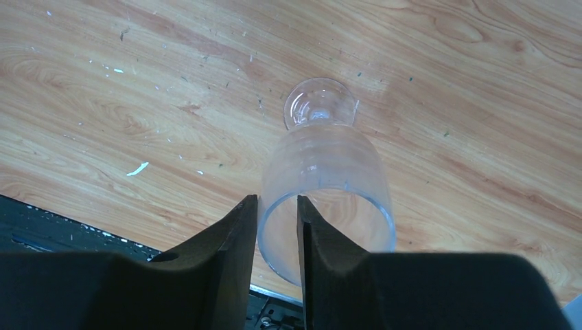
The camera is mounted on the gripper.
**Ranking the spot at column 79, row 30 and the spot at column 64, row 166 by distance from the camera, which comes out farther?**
the spot at column 64, row 166

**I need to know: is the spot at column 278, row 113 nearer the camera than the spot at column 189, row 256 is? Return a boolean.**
false

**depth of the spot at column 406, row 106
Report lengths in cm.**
~27.2 centimeters

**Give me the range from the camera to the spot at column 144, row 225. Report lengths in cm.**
~36.1 centimeters

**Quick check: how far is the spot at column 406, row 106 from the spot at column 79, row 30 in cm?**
~30.5 centimeters

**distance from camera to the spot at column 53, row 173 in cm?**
~33.6 centimeters

